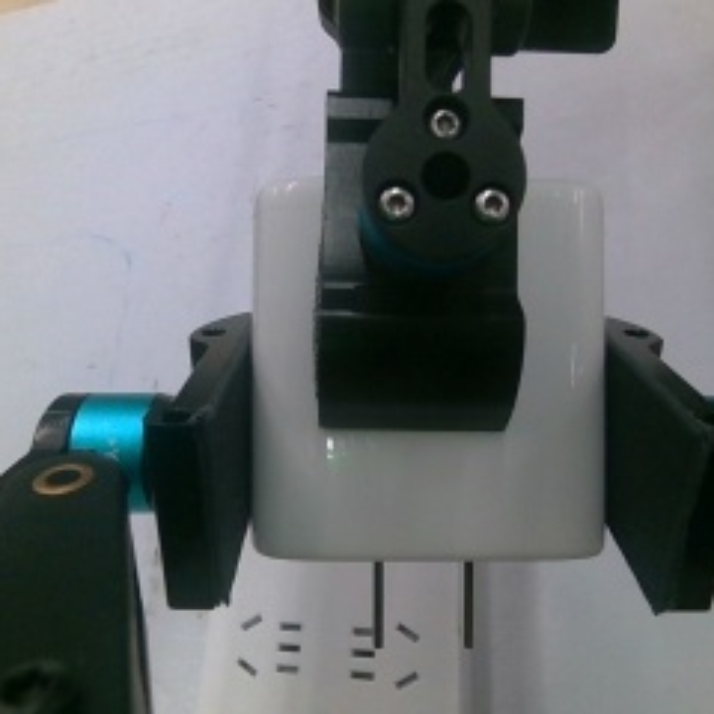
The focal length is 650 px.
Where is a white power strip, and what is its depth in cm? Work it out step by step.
Location: (310, 661)
Opposite edges: (209, 630), (459, 630)
Span in pixels = 459 - 209 = 250 px
Real span ≈ 8.5 cm
Depth = focal length * real span / span in pixels = 650 * 8.5 / 250 = 22.1 cm
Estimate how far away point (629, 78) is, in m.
0.286
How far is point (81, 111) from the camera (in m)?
0.382
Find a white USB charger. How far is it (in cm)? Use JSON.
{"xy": [325, 504], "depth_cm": 9.0}
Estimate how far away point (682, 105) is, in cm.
27.4
